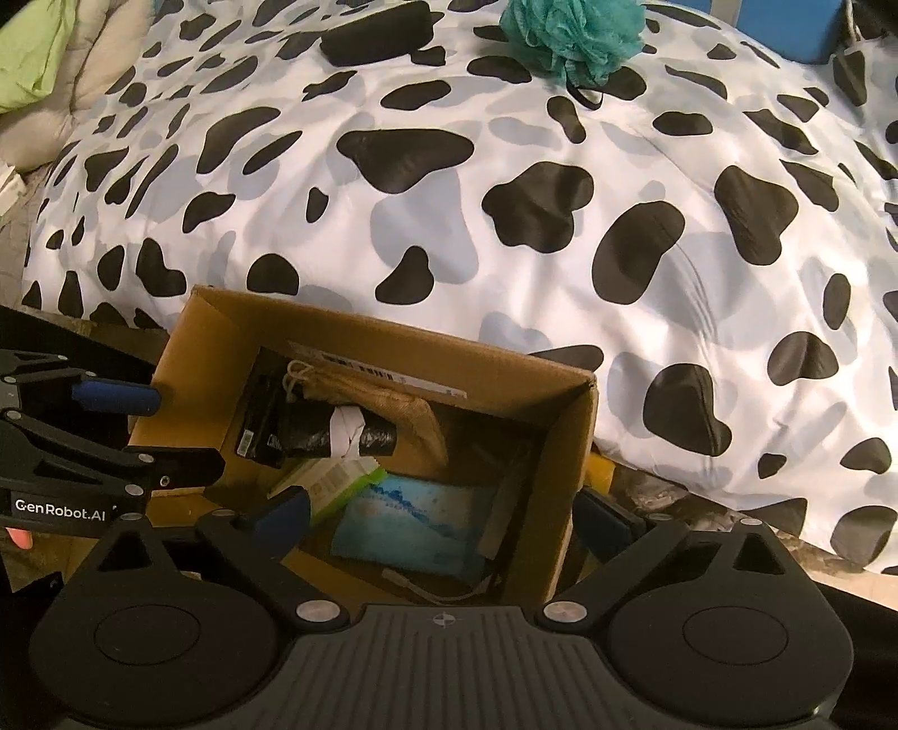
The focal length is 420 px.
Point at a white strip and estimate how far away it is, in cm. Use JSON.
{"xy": [347, 421], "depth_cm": 31.6}
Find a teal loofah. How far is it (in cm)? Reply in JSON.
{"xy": [581, 41], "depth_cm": 23.9}
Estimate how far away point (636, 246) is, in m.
0.226
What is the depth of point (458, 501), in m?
0.318
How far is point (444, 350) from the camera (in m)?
0.207
